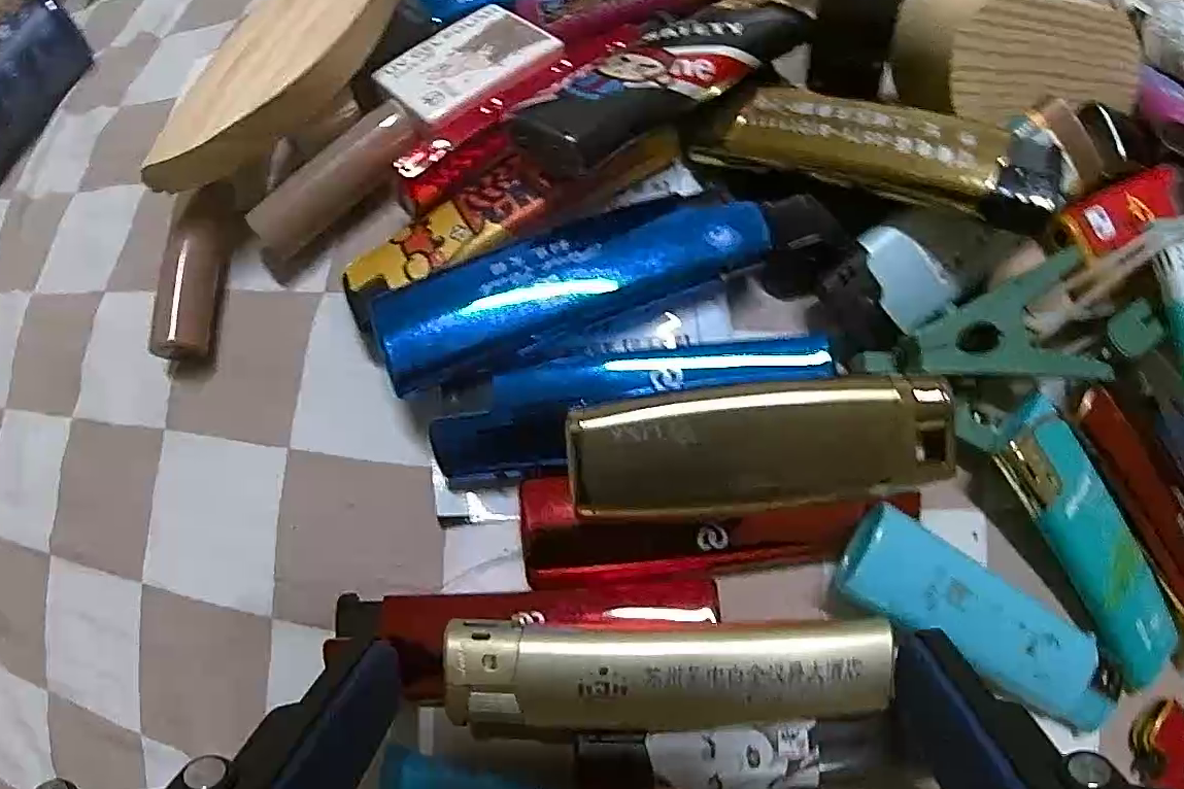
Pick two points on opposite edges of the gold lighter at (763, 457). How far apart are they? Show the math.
True size ≈ 2.2 cm
Edges: (755, 385), (769, 507)
Apparent size = √((769 - 755)² + (507 - 385)²) = 123 px
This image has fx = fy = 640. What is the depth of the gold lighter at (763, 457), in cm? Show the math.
Depth = focal length · true size / apparent size = 640 · 2.2 / 123 = 11.4 cm
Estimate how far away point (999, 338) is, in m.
0.11
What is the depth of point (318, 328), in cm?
13.0
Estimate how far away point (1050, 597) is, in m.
0.12
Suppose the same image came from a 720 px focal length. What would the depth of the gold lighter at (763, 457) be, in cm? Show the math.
Depth = focal length · true size / apparent size = 720 · 2.2 / 123 = 12.9 cm
